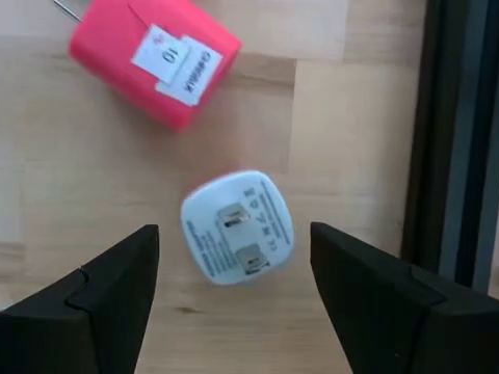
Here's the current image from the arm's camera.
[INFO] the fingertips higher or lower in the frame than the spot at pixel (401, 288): higher
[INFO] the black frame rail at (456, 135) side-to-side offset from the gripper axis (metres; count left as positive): -0.07
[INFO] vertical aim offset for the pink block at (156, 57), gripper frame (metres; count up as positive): 0.06
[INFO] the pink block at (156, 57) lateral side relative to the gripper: left
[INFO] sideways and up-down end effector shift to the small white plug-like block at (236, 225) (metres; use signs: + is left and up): 0.00, 0.01
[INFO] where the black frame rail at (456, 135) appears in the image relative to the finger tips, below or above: above
